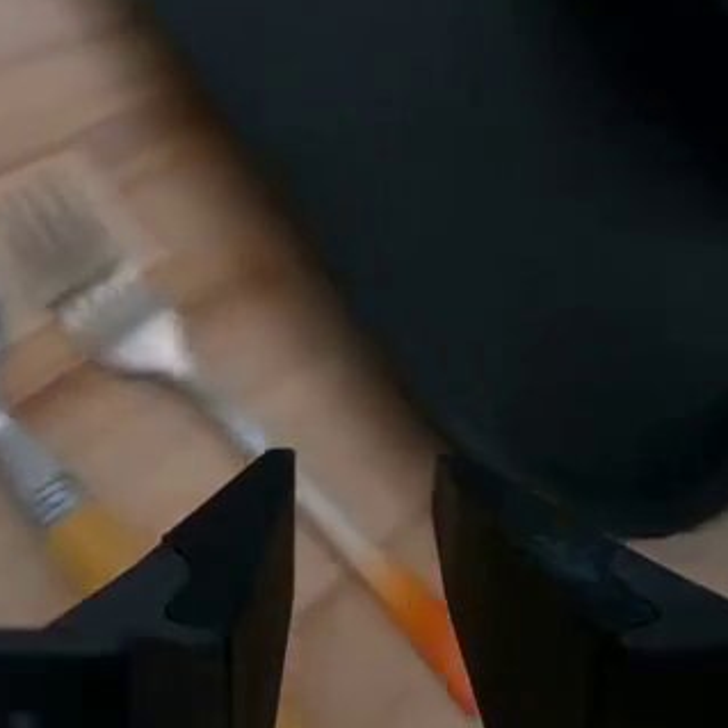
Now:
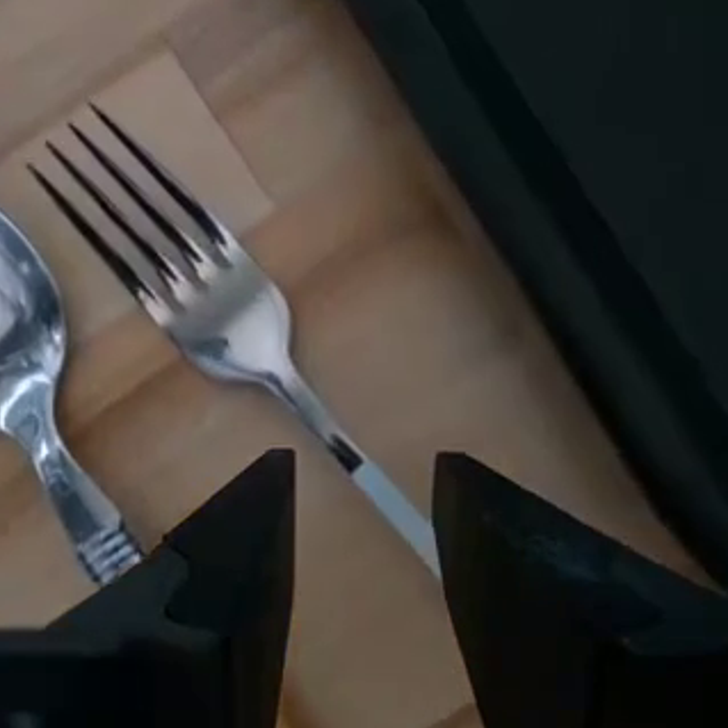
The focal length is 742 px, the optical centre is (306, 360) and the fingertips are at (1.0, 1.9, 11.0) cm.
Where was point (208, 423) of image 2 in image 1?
[113, 411]
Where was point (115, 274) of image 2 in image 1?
[37, 295]
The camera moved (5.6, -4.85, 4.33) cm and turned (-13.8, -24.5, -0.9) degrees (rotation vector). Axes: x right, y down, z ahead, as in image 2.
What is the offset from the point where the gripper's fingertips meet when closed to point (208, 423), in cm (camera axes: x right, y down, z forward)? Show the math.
Match in image 1: (113, 411)
Lens distortion: small
Without the rotation = (113, 411) rotated by (13.8, 24.5, 0.9) degrees = (438, 228)
Disparity in x = 438 - 208 = 230 px
Pixels from centre = 438 - 306 = 132 px
Depth = (focal length * move right - pixels from centre * move ahead) / disparity = (742 * 5.6 - 132 * 4.33) / 230 = (4155.2 - 571.56) / 230 = 3583.64 / 230 = 15.6 cm
Right of the camera = (x - centre x) * depth / focal length = (208 - 306) * 15.6 / 742 = -2.1 cm
Down from the camera = (y - centre y) * depth / focal length = (423 - 360) * 15.6 / 742 = 1.3 cm
Offset = (right, down, depth) - fingertips = (-2.1, 1.3, 15.6) - (1.0, 1.9, 11.0) = (-3.1, -0.6, 4.6) cm
Between the fingers? no
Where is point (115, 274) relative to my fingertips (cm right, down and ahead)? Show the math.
Match in image 1: (37, 295)
Lens distortion: small
Without the rotation = (37, 295) rotated by (13.8, 24.5, 0.9) degrees = (364, 112)
Disparity in x = 364 - 115 = 249 px
Pixels from centre = 364 - 306 = 58 px
Depth = (focal length * move right - pixels from centre * move ahead) / disparity = (742 * 5.6 - 58 * 4.33) / 249 = (4155.2 - 251.14) / 249 = 3904.06 / 249 = 15.7 cm
Right of the camera = (x - centre x) * depth / focal length = (115 - 306) * 15.7 / 742 = -4.0 cm
Down from the camera = (y - centre y) * depth / focal length = (274 - 360) * 15.7 / 742 = -1.8 cm
Offset = (right, down, depth) - fingertips = (-4.0, -1.8, 15.7) - (1.0, 1.9, 11.0) = (-5.0, -3.7, 4.7) cm
Between the fingers? no
